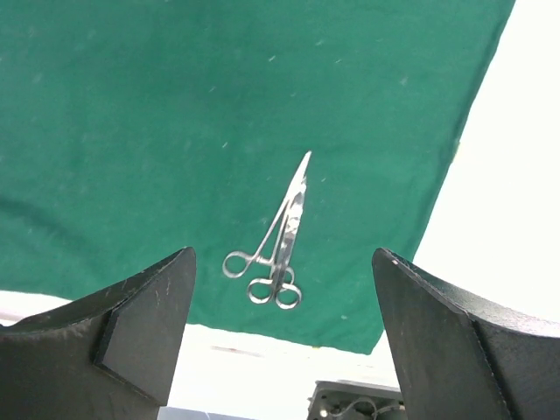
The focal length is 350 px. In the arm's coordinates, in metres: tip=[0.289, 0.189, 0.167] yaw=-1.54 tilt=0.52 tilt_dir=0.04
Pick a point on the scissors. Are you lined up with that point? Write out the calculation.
Scissors: at (290, 210)
Going straight down, the gripper lands at: (286, 172)
Error right in the picture: about 0.004 m
Error up in the picture: about -0.034 m
Picture right, in the arm's axes = (cos(yaw), sin(yaw)) = (cos(-1.54), sin(-1.54)) = (0.031, -1.000)
Picture up, in the arm's axes = (-sin(yaw), cos(yaw)) = (1.000, 0.031)
Move = error right * picture right + error up * picture up = 0.004 * (0.031, -1.000) + (-0.034) * (1.000, 0.031) = (-0.034, -0.005) m
Goal = tip + move = (0.289, 0.189) + (-0.034, -0.005) = (0.255, 0.184) m
Distance to move = sqrt((-0.034)^2 + (-0.005)^2) = 0.034 m
Lined up (within 0.02 m)? 0.034 >= 0.02, so no
